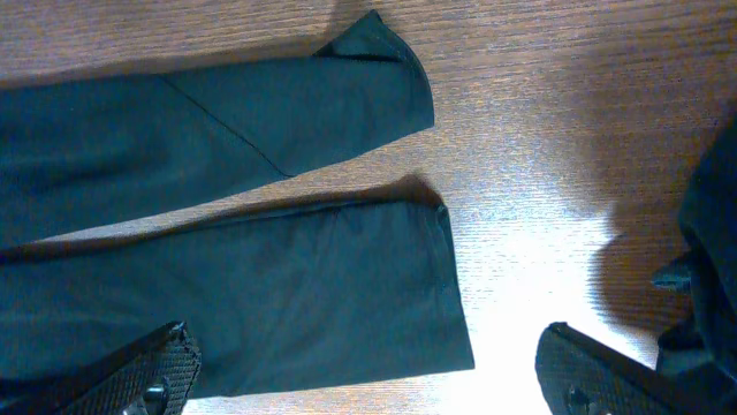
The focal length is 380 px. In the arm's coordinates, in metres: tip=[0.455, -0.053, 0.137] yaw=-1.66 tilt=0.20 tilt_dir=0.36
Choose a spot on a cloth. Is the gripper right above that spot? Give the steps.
Cloth: at (311, 287)
Spot straight below the gripper: (386, 206)
Offset right in the image: about -0.050 m
Offset up in the image: about -0.058 m
Image right, in the arm's axes = (cos(yaw), sin(yaw)) = (cos(-1.66), sin(-1.66)) = (-0.089, -0.996)
Image up, in the arm's axes = (-sin(yaw), cos(yaw)) = (0.996, -0.089)
Move = offset right * image right + offset up * image up = -0.050 * (-0.089, -0.996) + (-0.058) * (0.996, -0.089) = (-0.053, 0.055) m
Target = tip + move = (0.455, -0.053) + (-0.053, 0.055) = (0.402, 0.002) m
Distance to move = sqrt((-0.053)^2 + 0.055^2) = 0.076 m
Lined up (within 0.02 m)? 0.076 >= 0.02, so no
